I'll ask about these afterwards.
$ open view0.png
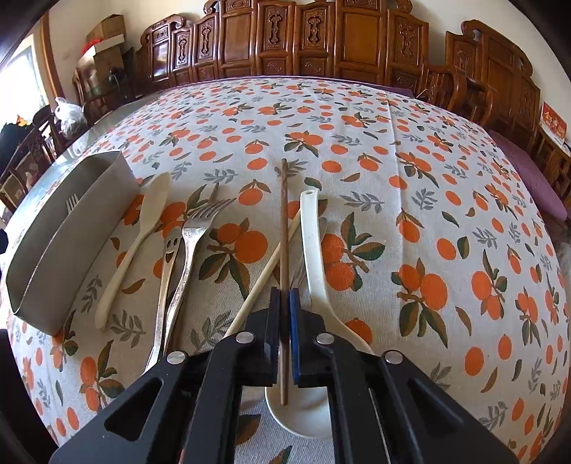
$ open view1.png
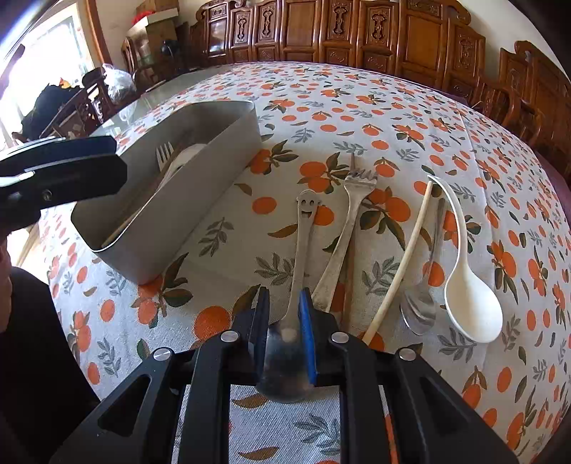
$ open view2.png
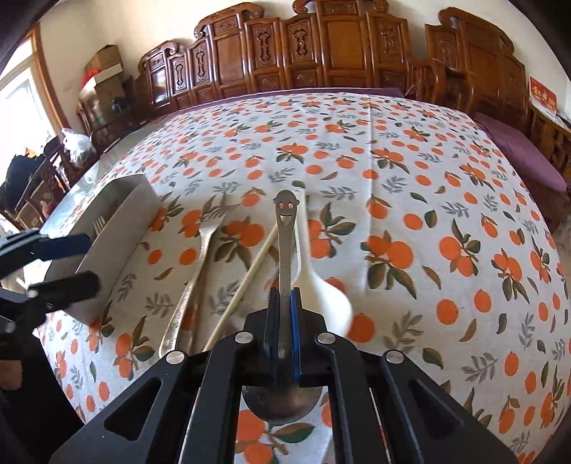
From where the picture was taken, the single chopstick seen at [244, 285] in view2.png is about 17.2 centimetres away.
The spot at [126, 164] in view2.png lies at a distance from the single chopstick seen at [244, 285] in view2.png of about 55.4 centimetres.
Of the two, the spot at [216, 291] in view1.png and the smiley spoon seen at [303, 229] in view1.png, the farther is the smiley spoon seen at [303, 229] in view1.png.
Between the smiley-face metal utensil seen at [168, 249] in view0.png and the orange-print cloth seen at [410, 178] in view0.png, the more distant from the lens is the orange-print cloth.
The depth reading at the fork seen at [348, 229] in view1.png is 15.9 centimetres.
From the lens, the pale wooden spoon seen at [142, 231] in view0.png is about 16.9 centimetres away.
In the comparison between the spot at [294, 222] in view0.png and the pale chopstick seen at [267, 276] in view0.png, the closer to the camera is the pale chopstick seen at [267, 276] in view0.png.
